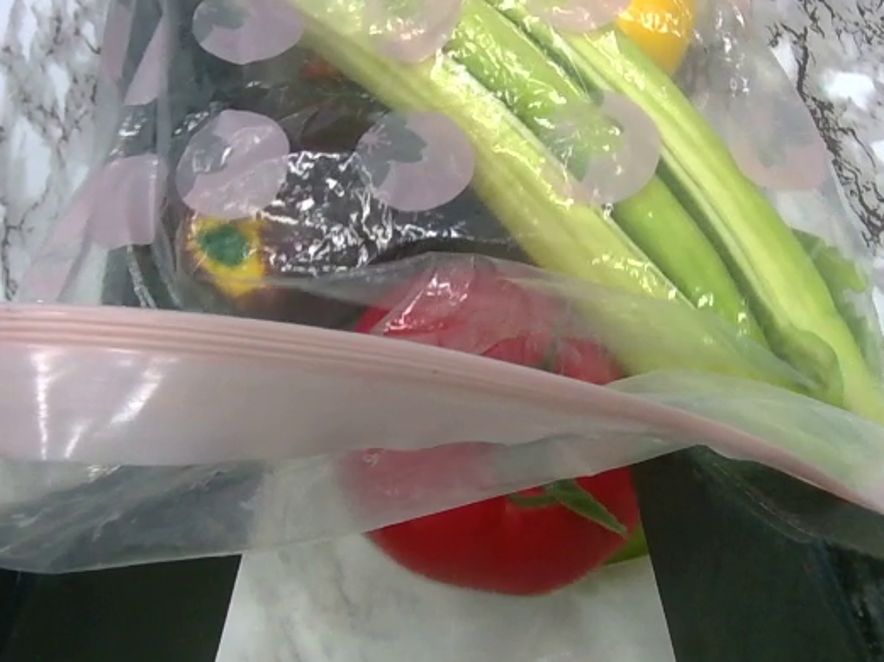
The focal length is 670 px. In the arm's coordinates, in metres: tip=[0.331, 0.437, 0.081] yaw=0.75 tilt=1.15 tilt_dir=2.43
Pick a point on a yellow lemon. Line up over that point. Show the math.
Yellow lemon: pixel (659, 19)
Going straight down, the gripper lands at: (442, 417)
Offset right in the image: about 0.055 m
Offset up in the image: about 0.097 m
Image right, in the arm's axes = (cos(yaw), sin(yaw)) = (cos(0.75), sin(0.75)) = (0.732, 0.682)
Image up, in the arm's axes = (-sin(yaw), cos(yaw)) = (-0.682, 0.732)
Move = offset right * image right + offset up * image up = 0.055 * (0.732, 0.682) + 0.097 * (-0.682, 0.732) = (-0.026, 0.109) m
Target = tip + move = (0.331, 0.437) + (-0.026, 0.109) = (0.305, 0.546) m
Length of the move = sqrt((-0.026)^2 + 0.109^2) = 0.112 m
Lined up before moving (within 0.02 m)? 0.112 >= 0.02, so no
